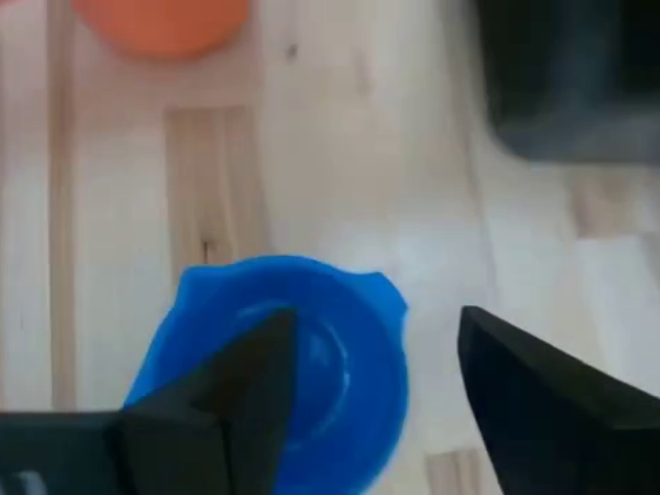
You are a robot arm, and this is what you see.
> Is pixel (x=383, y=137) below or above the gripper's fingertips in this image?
Pixel (x=383, y=137) appears above the gripper's fingertips in the image.
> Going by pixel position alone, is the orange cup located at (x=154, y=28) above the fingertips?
Yes.
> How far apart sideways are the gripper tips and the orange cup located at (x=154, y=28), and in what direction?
It's 80mm to the left.
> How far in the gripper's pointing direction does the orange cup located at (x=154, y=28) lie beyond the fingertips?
90mm more.
